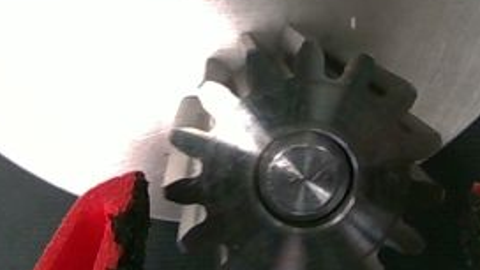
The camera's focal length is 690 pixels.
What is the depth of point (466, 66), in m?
0.12
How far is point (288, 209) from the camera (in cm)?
9.3
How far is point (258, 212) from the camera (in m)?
0.09
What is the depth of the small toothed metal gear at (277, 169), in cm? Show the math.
Real span ≈ 3.3 cm
Opposite edges: (172, 135), (401, 211)
Span in pixels = sqrt((401 - 172)^2 + (211 - 135)^2) = 241 px
Distance from the camera = focal length * real span / span in pixels = 690 * 3.3 / 241 = 9.4 cm
